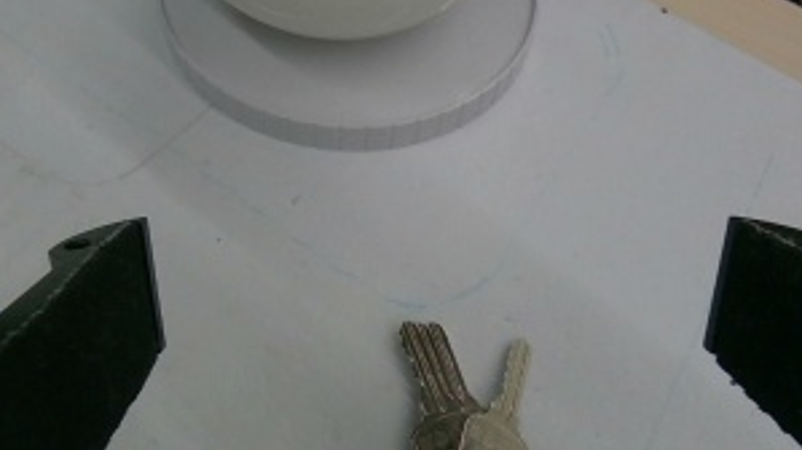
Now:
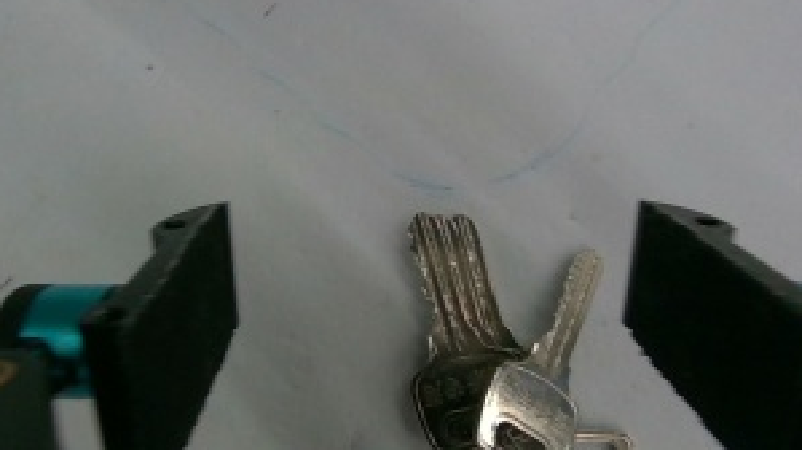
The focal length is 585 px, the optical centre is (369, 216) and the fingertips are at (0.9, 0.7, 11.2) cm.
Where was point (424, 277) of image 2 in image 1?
[413, 364]
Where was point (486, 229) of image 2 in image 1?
[451, 330]
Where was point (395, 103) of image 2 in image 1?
[382, 253]
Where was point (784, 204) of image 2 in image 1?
[647, 300]
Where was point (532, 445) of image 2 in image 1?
out of view
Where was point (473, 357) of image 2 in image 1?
[451, 415]
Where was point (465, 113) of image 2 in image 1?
[429, 256]
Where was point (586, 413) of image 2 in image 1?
out of view
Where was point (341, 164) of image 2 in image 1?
[350, 295]
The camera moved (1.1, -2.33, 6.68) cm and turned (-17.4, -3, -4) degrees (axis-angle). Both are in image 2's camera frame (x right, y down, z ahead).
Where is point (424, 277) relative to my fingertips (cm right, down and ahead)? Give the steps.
Same point in image 1: (413, 364)
Lens distortion: small
With the camera's turn undone = (413, 364) rotated by (17.4, 3, 4) degrees = (438, 187)
Shift in y = 187 - 277 = -90 px
Pixels from centre = 187 - 216 = -29 px
Depth = (focal length · move down - pixels from centre · move ahead) / shift = (585 · (-2.33) - (-29) · 6.68) / (-90) = (-1363.05 - (-193.72)) / (-90) = -1169.33 / (-90) = 13.0 cm
Right of the camera = (x - centre x) · depth / focal length = (424 - 369) · 13.0 / 585 = 1.2 cm
Down from the camera = (y - centre y) · depth / focal length = (277 - 216) · 13.0 / 585 = 1.4 cm
From the fingertips = (right, down, depth) - fingertips = (1.2, 1.4, 13.0) - (0.9, 0.7, 11.2) = (0.3, 0.7, 1.8) cm
Would the fingertips close on that exact spot? maybe
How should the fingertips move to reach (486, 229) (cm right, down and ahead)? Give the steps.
Same point in image 1: (451, 330)
Lens distortion: small
With the camera's turn undone = (451, 330) rotated by (17.4, 3, 4) degrees = (479, 157)
Shift in y = 157 - 229 = -72 px
Pixels from centre = 157 - 216 = -59 px
Depth = (focal length · move down - pixels from centre · move ahead) / shift = (585 · (-2.33) - (-59) · 6.68) / (-72) = (-1363.05 - (-394.12)) / (-72) = -968.93 / (-72) = 13.5 cm
Right of the camera = (x - centre x) · depth / focal length = (486 - 369) · 13.5 / 585 = 2.7 cm
Down from the camera = (y - centre y) · depth / focal length = (229 - 216) · 13.5 / 585 = 0.3 cm
From the fingertips = (right, down, depth) - fingertips = (2.7, 0.3, 13.5) - (0.9, 0.7, 11.2) = (1.8, -0.4, 2.3) cm
Would the fingertips close on that exact spot? no
